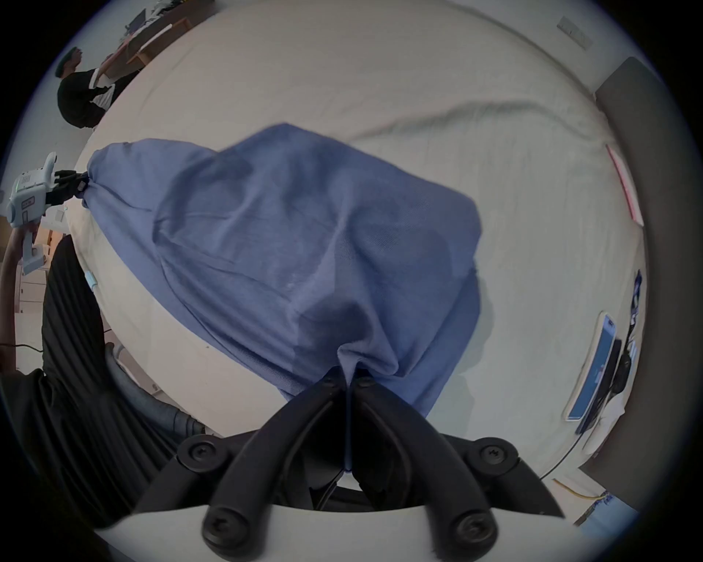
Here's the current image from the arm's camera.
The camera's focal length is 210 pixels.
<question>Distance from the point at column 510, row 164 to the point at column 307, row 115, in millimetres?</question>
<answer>214 mm</answer>
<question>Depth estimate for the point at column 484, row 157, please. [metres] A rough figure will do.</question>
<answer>0.15 m</answer>
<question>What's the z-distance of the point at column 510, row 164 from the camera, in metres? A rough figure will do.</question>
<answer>0.15 m</answer>
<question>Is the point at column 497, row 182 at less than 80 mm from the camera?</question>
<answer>no</answer>
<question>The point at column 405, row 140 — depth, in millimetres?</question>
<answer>157 mm</answer>
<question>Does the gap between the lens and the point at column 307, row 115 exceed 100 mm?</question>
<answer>yes</answer>
